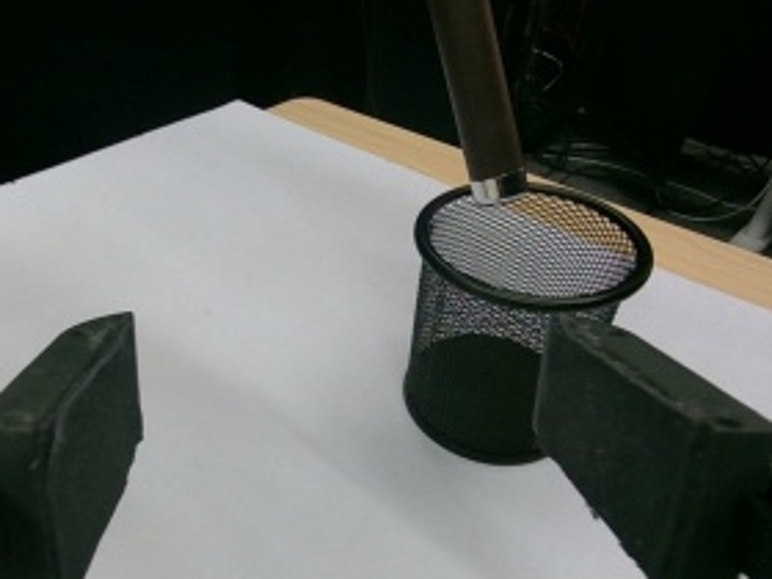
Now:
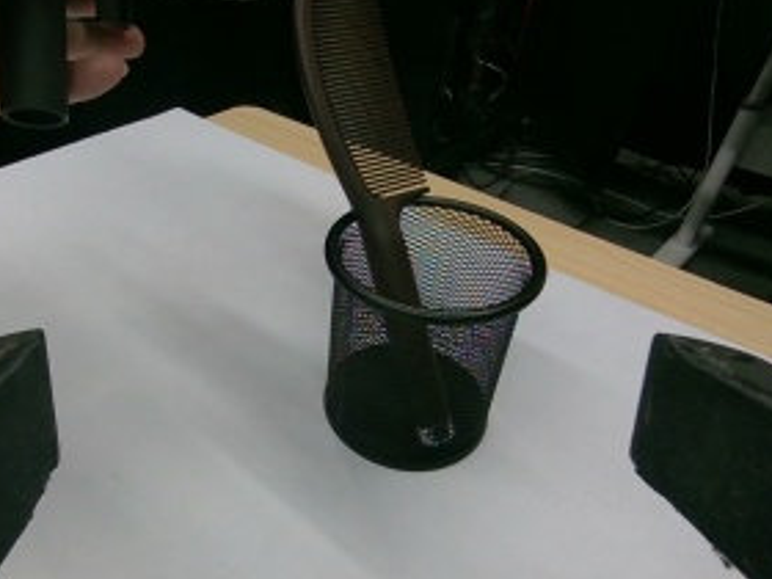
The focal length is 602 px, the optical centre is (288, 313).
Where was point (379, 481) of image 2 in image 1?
[461, 472]
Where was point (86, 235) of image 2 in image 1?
[155, 226]
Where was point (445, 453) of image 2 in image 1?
[530, 447]
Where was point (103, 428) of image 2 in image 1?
[181, 415]
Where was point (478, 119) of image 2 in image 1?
[532, 110]
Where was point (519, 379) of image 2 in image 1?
hidden
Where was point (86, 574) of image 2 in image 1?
[172, 558]
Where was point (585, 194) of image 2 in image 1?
[647, 185]
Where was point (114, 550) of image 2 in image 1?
[198, 534]
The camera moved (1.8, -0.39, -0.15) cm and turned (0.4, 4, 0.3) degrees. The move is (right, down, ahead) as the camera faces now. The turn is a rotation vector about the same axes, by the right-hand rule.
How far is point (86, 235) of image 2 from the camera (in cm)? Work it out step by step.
Match in image 1: (155, 226)
Lens distortion: small
Corrected for the turn = (155, 226) rotated by (-0.4, -4, -0.3) degrees = (110, 230)
Disparity in x = 110 - 86 = 24 px
Pixels from centre = 110 - 288 = -178 px
Depth = (focal length · move right - pixels from centre · move ahead) / disparity = (602 · 1.8 - (-178) · (-0.15)) / 24 = (1083.6 - 26.7) / 24 = 1056.9 / 24 = 44.0 cm
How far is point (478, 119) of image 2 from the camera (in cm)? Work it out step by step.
Match in image 1: (532, 110)
Lens distortion: small
Corrected for the turn = (532, 110) rotated by (-0.4, -4, -0.3) degrees = (483, 119)
Disparity in x = 483 - 478 = 5 px, too small to triangulate
Depth ≈ 185.5 cm
